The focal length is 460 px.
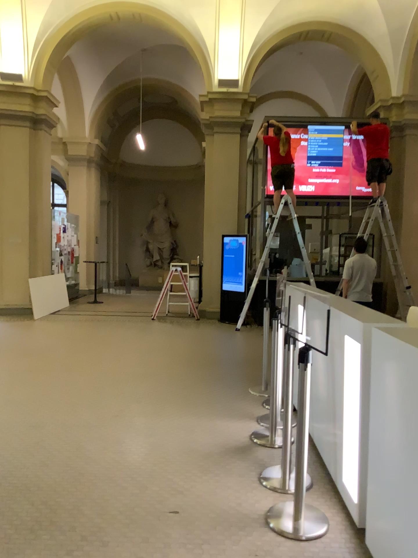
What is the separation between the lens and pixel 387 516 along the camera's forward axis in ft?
6.57

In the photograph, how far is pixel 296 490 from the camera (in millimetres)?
2471

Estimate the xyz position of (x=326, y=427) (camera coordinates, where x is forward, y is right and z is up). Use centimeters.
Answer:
(305, 77, -99)

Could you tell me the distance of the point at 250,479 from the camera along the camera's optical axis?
3018 mm

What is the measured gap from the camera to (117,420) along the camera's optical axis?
3949mm

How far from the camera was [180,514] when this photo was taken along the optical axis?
2.61 meters

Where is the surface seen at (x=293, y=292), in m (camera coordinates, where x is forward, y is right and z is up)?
(3.00, 0.55, -0.10)

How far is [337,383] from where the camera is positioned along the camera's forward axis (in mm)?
2818

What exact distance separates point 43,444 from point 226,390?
1991 millimetres

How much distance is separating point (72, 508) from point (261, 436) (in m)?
1.49

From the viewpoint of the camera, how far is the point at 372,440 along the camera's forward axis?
7.11ft

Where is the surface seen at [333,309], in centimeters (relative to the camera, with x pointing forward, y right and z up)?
(282, 76, -20)

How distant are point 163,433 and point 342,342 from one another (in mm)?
1741

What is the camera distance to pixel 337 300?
9.24 feet

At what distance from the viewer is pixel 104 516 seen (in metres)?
2.57
